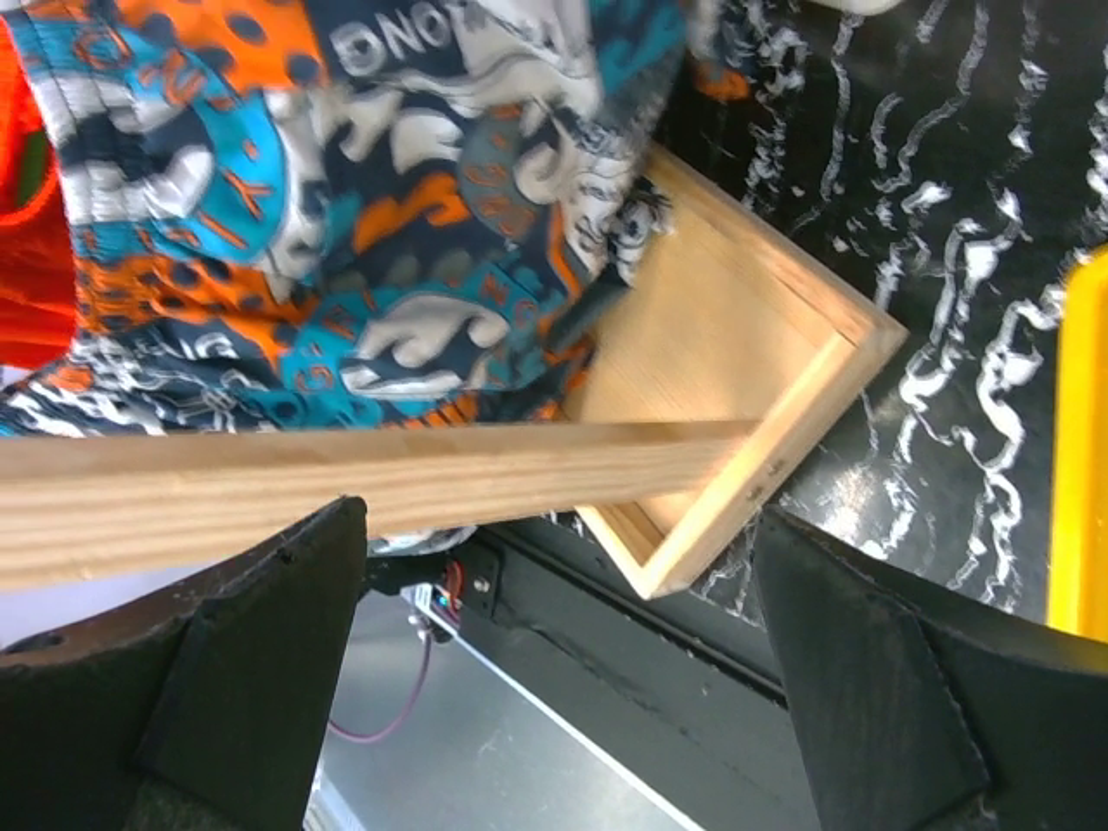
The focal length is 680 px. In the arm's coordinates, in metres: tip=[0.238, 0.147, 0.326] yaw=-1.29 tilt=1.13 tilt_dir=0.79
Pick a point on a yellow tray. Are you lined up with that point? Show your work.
Yellow tray: pixel (1079, 535)
Spot straight below the gripper: (973, 473)
Offset right in the image ≈ 0.056 m
Offset up in the image ≈ -0.023 m
Image right, in the arm's axes = (cos(yaw), sin(yaw)) = (cos(-1.29), sin(-1.29)) = (0.277, -0.961)
Image up, in the arm's axes = (-sin(yaw), cos(yaw)) = (0.961, 0.277)
Move = offset right × image right + offset up × image up = 0.056 × (0.277, -0.961) + (-0.023) × (0.961, 0.277) = (-0.007, -0.060) m
New position = tip + move = (0.238, 0.147) + (-0.007, -0.060) = (0.231, 0.087) m
Length of the move = √((-0.007)² + (-0.060)²) = 0.060 m
Lined up (within 0.02 m)? 0.060 ≥ 0.02, so no
